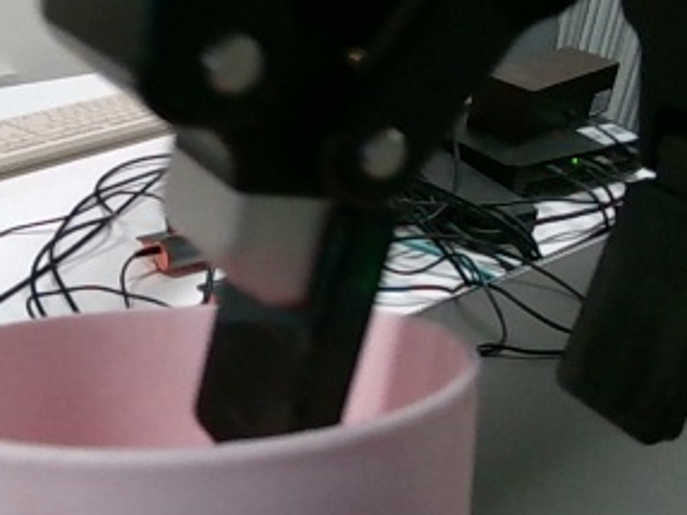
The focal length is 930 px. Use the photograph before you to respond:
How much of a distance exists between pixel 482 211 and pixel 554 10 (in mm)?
896

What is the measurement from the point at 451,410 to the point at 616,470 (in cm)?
66.5

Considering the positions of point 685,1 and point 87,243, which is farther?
point 87,243

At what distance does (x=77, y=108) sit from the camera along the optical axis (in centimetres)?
116.0

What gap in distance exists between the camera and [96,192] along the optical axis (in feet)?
3.298

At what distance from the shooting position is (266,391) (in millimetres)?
119

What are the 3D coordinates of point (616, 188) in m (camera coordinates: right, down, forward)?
(0.332, -0.085, 1.159)

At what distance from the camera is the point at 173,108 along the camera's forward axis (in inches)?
3.72

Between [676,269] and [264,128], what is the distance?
11.7 cm

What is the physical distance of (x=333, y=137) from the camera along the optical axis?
4.15 inches

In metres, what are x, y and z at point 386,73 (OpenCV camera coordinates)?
(0.005, -0.021, 0.106)

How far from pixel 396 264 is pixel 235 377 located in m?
0.810

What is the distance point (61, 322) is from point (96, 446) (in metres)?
0.020

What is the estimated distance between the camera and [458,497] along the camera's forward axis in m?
0.101

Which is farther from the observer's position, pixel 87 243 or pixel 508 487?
pixel 87 243

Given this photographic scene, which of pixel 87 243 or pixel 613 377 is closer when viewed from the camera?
pixel 613 377

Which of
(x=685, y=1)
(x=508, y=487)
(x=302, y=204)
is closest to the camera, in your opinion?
(x=302, y=204)

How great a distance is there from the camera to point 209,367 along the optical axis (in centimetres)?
13.0

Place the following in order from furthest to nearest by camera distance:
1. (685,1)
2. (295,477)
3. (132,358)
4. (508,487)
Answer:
1. (508,487)
2. (685,1)
3. (132,358)
4. (295,477)

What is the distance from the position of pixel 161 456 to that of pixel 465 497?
0.040 meters

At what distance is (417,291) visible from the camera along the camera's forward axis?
0.900 metres

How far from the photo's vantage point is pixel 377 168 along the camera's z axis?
0.355 feet

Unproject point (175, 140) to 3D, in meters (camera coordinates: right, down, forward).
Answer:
(-0.020, -0.014, 0.112)
